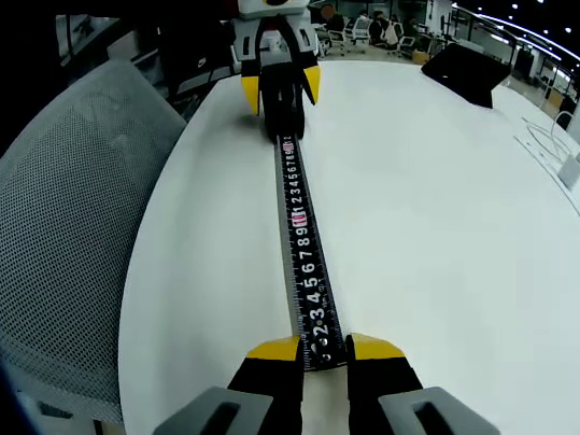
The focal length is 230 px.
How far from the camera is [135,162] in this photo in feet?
0.83

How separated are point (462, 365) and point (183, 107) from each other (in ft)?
5.66

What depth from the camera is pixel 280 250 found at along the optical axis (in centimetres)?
16.6

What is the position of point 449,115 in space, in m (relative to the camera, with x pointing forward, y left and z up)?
(0.284, -0.256, 0.175)

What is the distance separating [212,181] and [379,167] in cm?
17.1

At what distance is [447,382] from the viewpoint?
86 millimetres

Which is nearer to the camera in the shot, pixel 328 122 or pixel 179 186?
pixel 179 186

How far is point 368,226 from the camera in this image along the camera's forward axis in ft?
0.55

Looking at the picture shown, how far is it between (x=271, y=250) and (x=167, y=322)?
0.10 meters

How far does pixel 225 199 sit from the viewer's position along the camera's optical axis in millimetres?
209

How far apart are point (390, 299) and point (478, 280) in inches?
3.00

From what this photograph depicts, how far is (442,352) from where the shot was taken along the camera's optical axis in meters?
0.10

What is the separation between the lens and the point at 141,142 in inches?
10.54

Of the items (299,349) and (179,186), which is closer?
(299,349)

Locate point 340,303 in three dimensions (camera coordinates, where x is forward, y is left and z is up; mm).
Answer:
(135, -31, -54)

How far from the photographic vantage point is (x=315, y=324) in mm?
120

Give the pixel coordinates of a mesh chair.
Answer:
[62, 234]

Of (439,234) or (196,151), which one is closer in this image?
(439,234)

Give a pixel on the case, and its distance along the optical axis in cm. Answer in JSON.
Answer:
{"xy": [281, 103], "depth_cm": 22.0}
